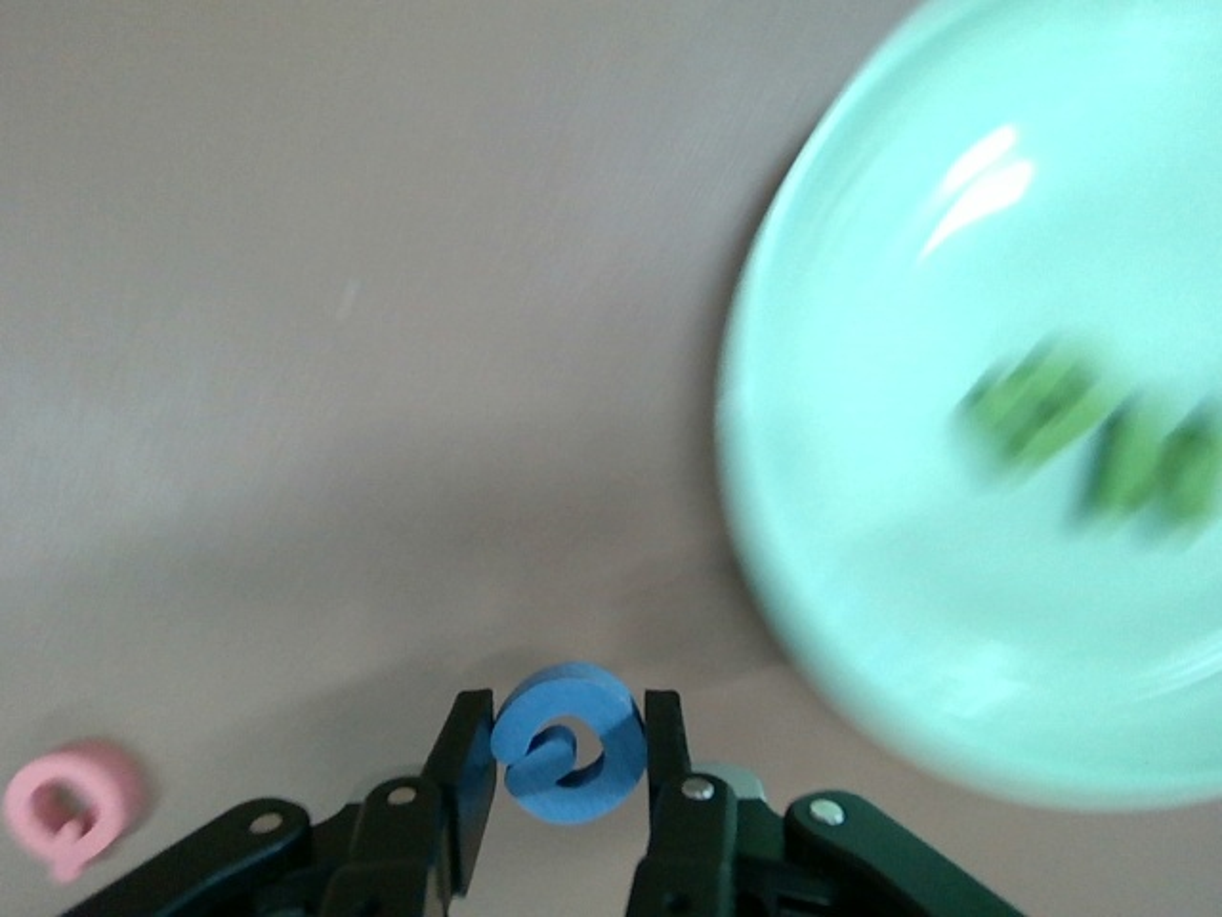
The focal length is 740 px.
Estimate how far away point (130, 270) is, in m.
0.189
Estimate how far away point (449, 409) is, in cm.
19.3
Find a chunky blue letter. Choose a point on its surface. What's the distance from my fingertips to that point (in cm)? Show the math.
Where the fingertips would meet: at (566, 730), depth ≈ 16.4 cm
Chunky blue letter: at (568, 744), depth ≈ 14.9 cm
Forward = object depth - fingertip depth = 14.9 - 16.4 = -1.5 cm
Right of the fingertips ≈ 0.1 cm
Down from the fingertips ≈ -0.2 cm
Straight-line distance = √(forward² + right² + down²) = √((-1.5)² + 0.1² + (-0.2)²) = 1.5 cm
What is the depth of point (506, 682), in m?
0.205
